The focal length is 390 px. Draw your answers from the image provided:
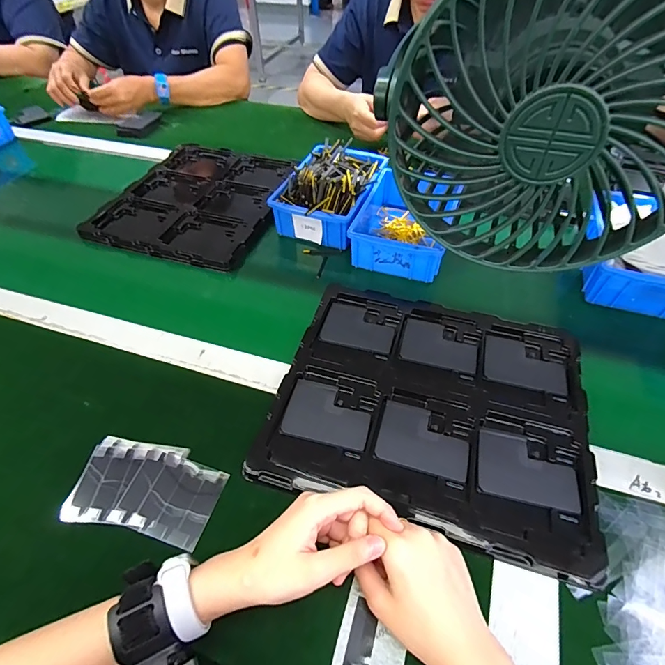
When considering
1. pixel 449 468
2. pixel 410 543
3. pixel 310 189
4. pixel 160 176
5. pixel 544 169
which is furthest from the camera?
pixel 160 176

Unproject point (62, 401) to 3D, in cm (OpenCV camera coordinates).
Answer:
(-30.3, 7.8, 43.9)

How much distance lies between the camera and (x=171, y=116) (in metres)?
0.970

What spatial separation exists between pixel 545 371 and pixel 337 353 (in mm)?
246

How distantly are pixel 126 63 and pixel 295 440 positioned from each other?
52.39 inches

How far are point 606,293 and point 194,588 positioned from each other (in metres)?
0.572

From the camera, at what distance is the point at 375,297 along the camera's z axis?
538 mm

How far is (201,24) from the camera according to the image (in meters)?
1.069

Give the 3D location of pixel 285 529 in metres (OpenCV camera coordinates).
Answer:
(-0.035, 0.149, 0.295)

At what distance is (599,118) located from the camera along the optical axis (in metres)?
0.125

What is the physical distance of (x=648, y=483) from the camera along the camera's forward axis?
379 millimetres

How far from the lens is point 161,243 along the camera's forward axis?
24.35 inches

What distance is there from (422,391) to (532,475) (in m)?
0.131

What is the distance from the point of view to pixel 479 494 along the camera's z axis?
0.363 m

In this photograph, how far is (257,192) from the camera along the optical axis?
0.735 m

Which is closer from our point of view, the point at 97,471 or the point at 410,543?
the point at 410,543

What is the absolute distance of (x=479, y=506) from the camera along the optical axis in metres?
0.356

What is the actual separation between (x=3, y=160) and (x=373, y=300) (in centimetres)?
93.1

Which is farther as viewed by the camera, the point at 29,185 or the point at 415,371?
the point at 29,185

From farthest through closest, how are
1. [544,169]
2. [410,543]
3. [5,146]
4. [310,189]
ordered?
1. [5,146]
2. [310,189]
3. [410,543]
4. [544,169]

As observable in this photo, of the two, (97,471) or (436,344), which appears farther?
(436,344)

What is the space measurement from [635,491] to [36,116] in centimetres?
134.9

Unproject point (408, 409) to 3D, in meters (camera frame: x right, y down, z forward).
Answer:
(0.082, 0.084, 0.424)
